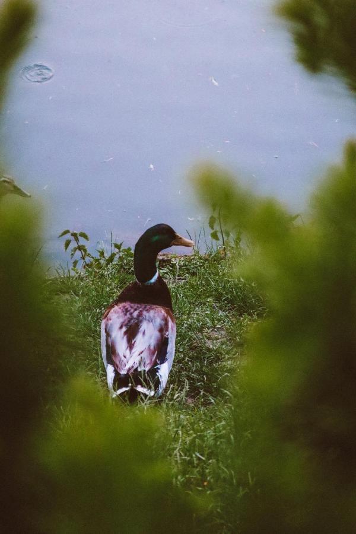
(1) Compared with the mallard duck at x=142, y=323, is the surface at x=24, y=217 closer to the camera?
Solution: Yep.
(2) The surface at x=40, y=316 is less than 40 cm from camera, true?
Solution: Nope.
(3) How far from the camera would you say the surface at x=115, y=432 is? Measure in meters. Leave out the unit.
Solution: 0.95
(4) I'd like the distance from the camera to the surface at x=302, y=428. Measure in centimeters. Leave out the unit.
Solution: 97
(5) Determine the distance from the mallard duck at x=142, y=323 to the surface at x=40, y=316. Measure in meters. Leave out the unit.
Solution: 1.13
